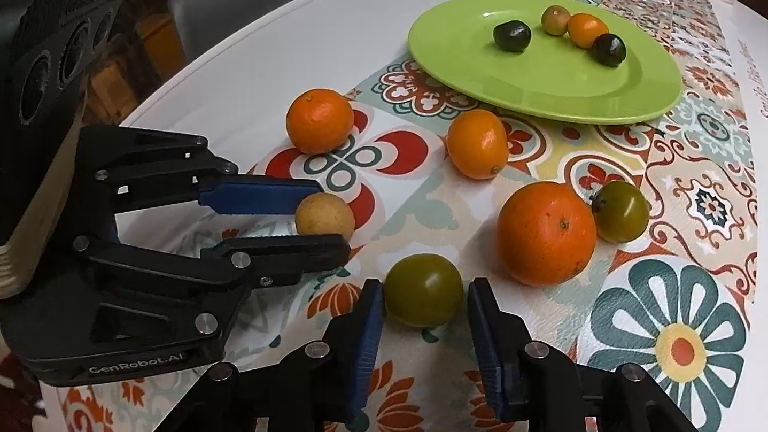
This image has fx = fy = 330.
> Suppose the robot spins its wrist half a turn around the camera's viewing axis. Would the small orange fruit @ (475, 140) then appear left or right of the yellowish fruit @ (321, 213)?
Left.
> If I pad the canvas so the green plate @ (553, 80) ends up centred, which side needs the extra padding, right or left?
Right.
> Reading the image line by line, starting at the top like a page of text, which of the small orange fruit @ (475, 140) or the yellowish fruit @ (321, 213) comes later?
The yellowish fruit.
> If the image were mirrored left-to-right, which side would the yellowish fruit @ (321, 213) be on relative to the small orange fruit @ (475, 140), right or left?
Right.
